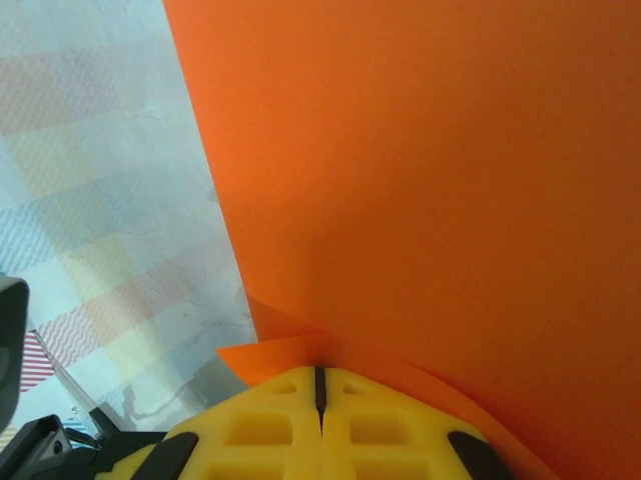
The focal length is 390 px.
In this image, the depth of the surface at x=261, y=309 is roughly 0.098 meters.
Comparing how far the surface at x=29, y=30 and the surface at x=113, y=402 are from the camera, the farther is the surface at x=113, y=402.
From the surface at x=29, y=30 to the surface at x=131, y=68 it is 0.059 meters.
